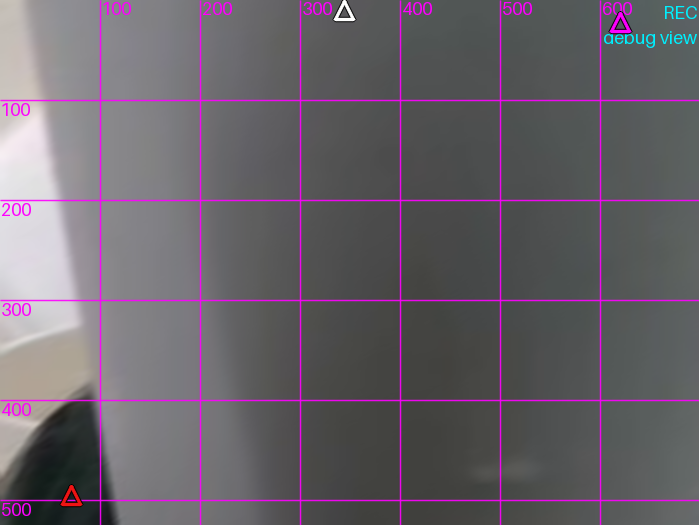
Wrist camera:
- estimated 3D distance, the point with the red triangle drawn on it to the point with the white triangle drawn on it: 0.04 m
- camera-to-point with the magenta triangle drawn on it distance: 0.05 m
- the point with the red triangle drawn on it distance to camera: 0.06 m
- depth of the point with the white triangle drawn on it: 0.05 m
